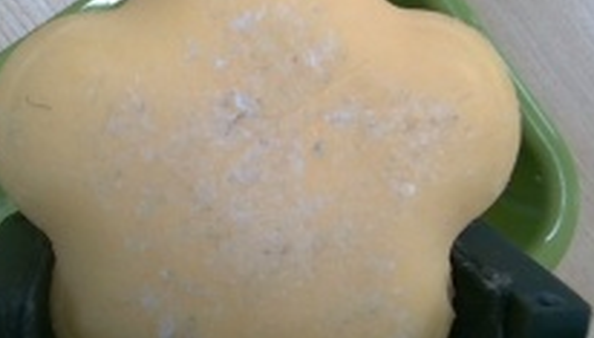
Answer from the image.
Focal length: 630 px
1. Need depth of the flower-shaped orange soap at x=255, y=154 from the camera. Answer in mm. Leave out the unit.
69
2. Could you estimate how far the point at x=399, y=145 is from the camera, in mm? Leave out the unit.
74
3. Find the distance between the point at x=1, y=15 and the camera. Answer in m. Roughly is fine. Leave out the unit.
0.14
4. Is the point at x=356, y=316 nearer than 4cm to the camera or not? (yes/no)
no
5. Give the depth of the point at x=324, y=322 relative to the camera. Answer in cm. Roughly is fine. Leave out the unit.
7
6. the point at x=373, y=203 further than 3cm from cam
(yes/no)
yes
